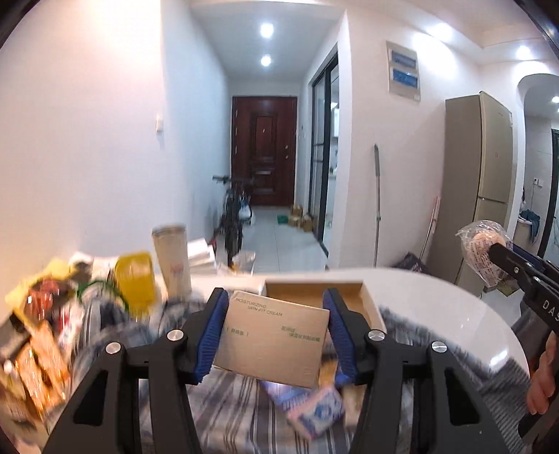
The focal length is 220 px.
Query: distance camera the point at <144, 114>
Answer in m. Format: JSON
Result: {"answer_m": 0.93}
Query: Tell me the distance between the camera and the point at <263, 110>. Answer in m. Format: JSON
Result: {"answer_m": 3.79}
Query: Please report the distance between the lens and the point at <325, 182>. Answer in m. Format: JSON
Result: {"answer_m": 2.61}
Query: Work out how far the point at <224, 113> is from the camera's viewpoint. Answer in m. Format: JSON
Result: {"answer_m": 3.07}
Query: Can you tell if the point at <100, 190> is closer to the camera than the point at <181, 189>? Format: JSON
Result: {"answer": true}
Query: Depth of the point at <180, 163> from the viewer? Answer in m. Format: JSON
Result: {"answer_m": 1.55}
